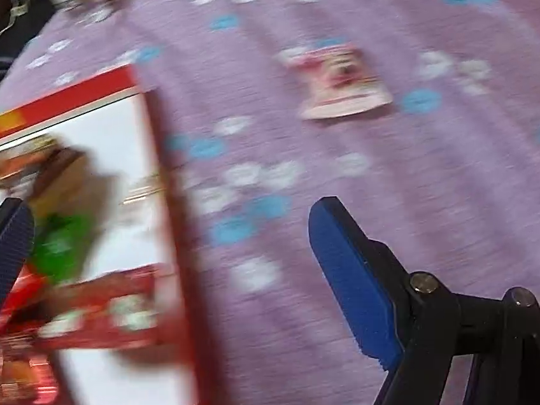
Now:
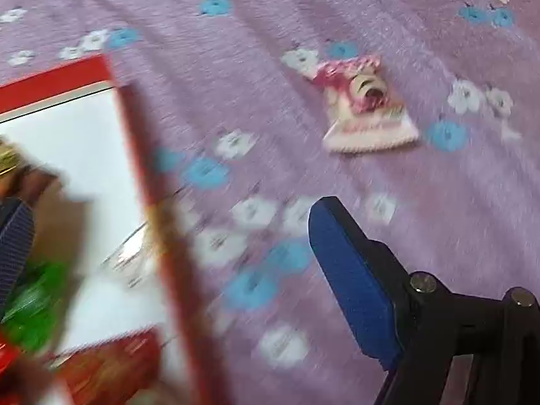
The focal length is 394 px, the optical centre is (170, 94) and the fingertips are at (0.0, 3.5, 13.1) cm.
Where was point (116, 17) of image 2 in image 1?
[144, 39]
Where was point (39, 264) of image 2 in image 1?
[67, 218]
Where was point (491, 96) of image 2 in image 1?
[467, 64]
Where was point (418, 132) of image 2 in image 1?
[390, 99]
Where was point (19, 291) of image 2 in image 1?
[49, 238]
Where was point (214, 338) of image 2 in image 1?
[202, 270]
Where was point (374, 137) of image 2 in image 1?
[346, 106]
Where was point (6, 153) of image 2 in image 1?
[47, 139]
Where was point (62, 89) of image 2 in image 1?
[96, 96]
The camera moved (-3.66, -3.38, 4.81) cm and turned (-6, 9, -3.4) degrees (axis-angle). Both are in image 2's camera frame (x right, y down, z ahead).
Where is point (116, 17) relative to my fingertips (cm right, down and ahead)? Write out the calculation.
Match in image 1: (144, 39)
Lens distortion: small
Corrected for the turn = (144, 39) rotated by (6, -9, 3.4) degrees = (84, -9)
Parallax in x = 84 - 116 = -32 px
Pixels from centre = 84 - 170 = -86 px
Depth = (focal length · move right - pixels from centre · move ahead) / parallax = (394 · (-3.66) - (-86) · 4.81) / (-32) = (-1442.04 - (-413.66)) / (-32) = -1028.38 / (-32) = 32.1 cm
Right of the camera = (x - centre x) · depth / focal length = (116 - 170) · 32.1 / 394 = -4.4 cm
Down from the camera = (y - centre y) · depth / focal length = (17 - 94) · 32.1 / 394 = -6.3 cm
From the fingertips = (right, down, depth) - fingertips = (-4.4, -6.3, 32.1) - (0.0, 3.5, 13.1) = (-4.4, -9.8, 19.0) cm
Between the fingers? no
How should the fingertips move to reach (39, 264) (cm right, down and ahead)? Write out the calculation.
Match in image 1: (67, 218)
Lens distortion: too large to triangulate
Depth ≈ 16.4 cm
Right of the camera ≈ -6.1 cm
Down from the camera ≈ 7.9 cm
From the fingertips = (right, down, depth) - fingertips = (-6.1, 7.9, 16.4) - (0.0, 3.5, 13.1) = (-6.1, 4.4, 3.3) cm
Between the fingers? no
